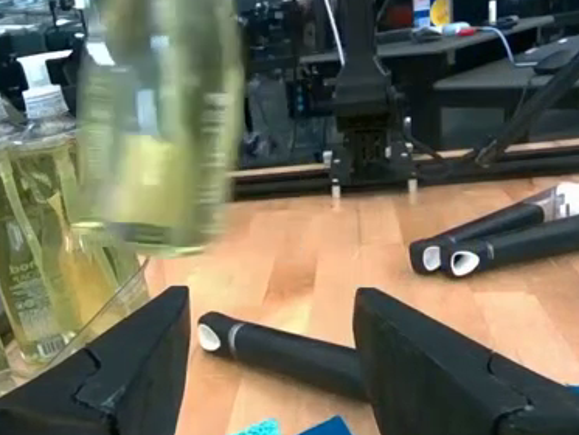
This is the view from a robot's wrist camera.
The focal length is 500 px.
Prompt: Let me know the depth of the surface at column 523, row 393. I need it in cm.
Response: 6.5 cm.

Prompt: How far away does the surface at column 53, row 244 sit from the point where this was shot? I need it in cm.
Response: Close to 34.3 cm.

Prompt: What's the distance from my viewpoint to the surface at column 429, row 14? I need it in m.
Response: Roughly 1.808 m.

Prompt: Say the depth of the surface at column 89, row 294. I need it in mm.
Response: Its depth is about 362 mm.

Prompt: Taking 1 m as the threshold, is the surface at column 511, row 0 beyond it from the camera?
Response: Yes

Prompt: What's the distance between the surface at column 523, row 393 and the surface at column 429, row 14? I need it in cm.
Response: approx 193.9 cm

